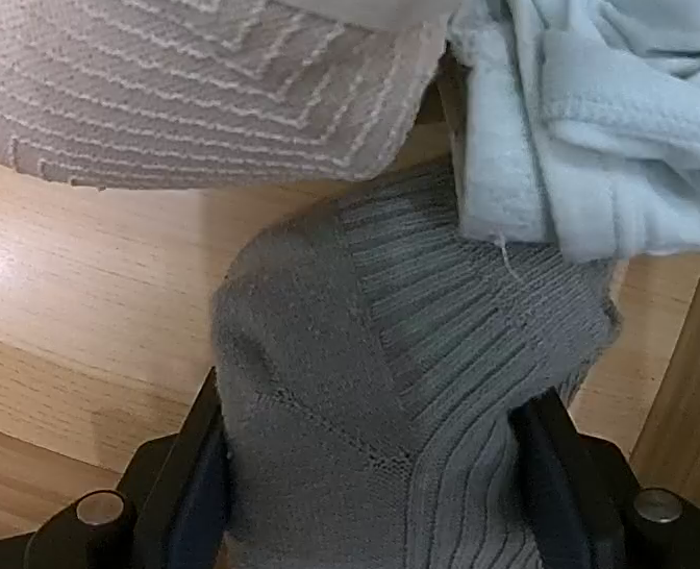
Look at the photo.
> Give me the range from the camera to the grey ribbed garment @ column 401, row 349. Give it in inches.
around 3.8in
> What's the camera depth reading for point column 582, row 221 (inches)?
around 3.5in
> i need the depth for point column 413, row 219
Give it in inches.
around 4.0in
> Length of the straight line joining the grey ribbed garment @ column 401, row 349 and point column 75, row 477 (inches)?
around 3.4in
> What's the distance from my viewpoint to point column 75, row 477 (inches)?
around 5.2in
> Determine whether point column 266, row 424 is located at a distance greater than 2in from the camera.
yes
